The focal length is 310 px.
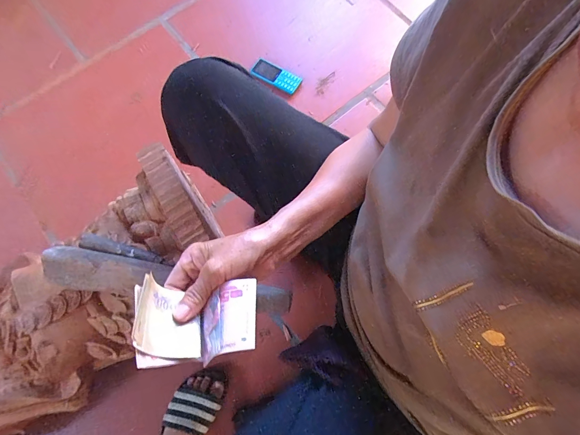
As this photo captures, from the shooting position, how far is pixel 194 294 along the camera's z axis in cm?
29.6

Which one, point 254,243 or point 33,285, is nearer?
point 254,243

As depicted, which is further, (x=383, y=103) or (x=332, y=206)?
(x=383, y=103)

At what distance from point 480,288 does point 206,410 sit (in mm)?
546

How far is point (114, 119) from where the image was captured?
940mm

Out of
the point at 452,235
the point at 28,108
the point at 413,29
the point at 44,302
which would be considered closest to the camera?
the point at 452,235

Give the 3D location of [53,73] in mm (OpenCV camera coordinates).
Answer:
(-682, -415, 891)

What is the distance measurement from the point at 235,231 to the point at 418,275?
586 mm

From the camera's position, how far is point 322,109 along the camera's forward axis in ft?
2.566

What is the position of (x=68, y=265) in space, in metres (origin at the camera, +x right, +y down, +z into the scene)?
(-0.293, 0.063, 0.408)

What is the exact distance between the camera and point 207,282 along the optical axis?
0.969 ft

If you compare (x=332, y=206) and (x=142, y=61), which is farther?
(x=142, y=61)

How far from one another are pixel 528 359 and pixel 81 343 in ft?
1.761

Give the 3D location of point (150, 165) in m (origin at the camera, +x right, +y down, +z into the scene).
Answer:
(-0.218, -0.081, 0.482)

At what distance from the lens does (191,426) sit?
532 millimetres

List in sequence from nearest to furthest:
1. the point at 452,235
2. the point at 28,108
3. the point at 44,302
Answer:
the point at 452,235 → the point at 44,302 → the point at 28,108

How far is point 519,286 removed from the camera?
0.535 feet

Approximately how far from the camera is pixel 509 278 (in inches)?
6.66

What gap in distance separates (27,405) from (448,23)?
705 millimetres

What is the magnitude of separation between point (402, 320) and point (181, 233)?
326mm

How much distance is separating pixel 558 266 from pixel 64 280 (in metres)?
0.511

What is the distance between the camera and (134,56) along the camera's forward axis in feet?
2.679

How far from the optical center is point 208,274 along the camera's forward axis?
0.295 meters
